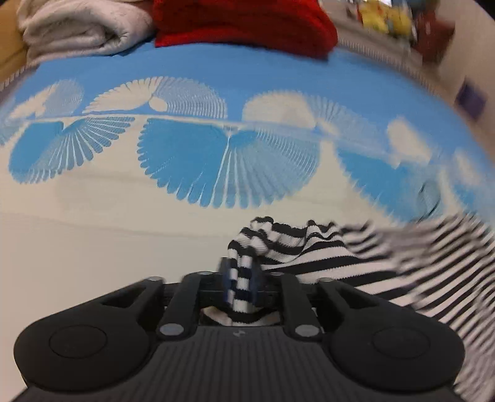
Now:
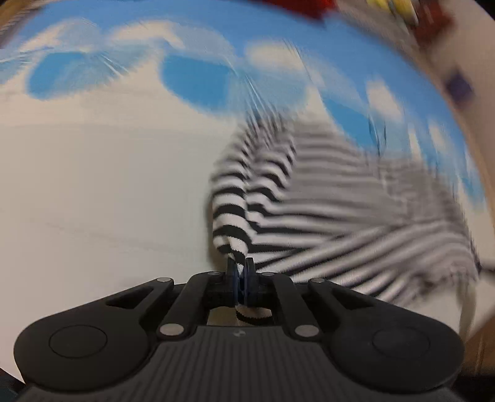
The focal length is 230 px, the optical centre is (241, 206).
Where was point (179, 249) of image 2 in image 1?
hidden
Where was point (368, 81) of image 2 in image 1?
[389, 121]
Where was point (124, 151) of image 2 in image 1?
[95, 260]
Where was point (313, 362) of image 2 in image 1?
on the gripper
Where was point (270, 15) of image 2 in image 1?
[268, 59]
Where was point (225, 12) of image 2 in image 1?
[219, 61]
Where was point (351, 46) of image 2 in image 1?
[360, 80]
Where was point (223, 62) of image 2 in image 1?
[215, 124]
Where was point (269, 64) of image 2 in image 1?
[272, 119]
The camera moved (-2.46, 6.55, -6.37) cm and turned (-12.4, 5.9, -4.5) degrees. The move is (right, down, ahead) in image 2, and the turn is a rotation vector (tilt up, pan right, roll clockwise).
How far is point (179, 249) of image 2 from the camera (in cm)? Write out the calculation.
In image 1: hidden, so can't triangulate
Depth by eye ≈ 21.7 cm
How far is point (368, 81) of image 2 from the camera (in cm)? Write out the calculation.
In image 1: (389, 121)
Lens distortion: too large to triangulate
Depth by eye ≈ 48.2 cm
